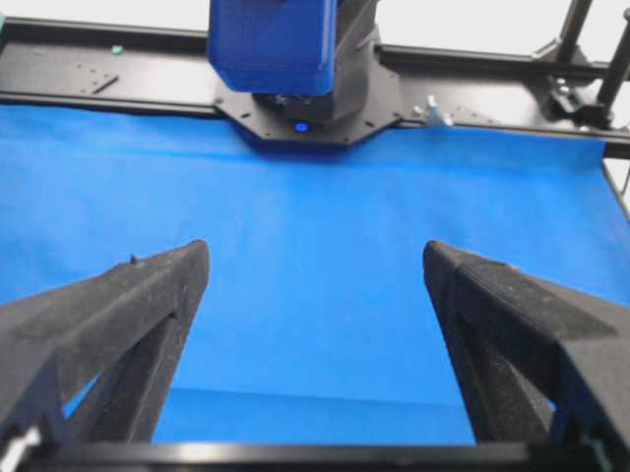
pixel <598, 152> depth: 24.2in.
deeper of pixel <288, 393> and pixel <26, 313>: Pixel <288, 393>.
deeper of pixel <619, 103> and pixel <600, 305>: Pixel <619, 103>.
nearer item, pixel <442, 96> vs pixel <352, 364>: Pixel <352, 364>.
